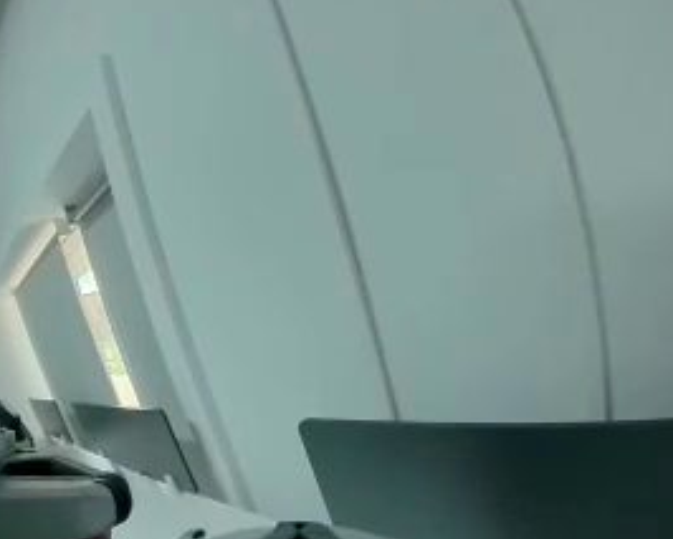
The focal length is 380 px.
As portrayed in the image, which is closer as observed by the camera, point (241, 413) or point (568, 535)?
point (568, 535)

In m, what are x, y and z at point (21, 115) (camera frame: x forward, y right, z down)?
(1.146, -1.150, -0.634)

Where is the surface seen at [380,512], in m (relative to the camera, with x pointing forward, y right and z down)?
(0.462, 0.068, 0.333)

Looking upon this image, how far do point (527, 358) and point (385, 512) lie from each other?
28.2 cm

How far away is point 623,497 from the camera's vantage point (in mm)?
289

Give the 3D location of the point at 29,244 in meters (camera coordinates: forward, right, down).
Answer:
(1.496, -1.441, -0.174)

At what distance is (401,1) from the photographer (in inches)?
17.96

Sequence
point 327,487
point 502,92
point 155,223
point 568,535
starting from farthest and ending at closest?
point 155,223
point 327,487
point 502,92
point 568,535

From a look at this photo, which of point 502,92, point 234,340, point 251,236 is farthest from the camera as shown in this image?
point 234,340

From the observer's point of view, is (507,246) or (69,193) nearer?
(507,246)

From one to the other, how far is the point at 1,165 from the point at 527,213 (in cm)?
201.7

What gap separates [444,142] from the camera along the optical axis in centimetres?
46.6

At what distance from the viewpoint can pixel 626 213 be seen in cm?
37.0

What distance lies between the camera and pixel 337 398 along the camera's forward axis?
2.024 ft

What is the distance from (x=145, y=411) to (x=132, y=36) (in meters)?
0.863

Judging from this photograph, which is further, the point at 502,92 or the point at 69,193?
the point at 69,193

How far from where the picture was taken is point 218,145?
654 millimetres

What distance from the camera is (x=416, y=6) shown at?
44.8 cm

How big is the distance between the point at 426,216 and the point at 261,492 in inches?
28.30

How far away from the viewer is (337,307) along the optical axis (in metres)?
0.586

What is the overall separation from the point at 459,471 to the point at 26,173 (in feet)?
5.434

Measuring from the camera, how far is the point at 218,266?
0.712m

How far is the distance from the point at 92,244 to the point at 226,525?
3.877 feet
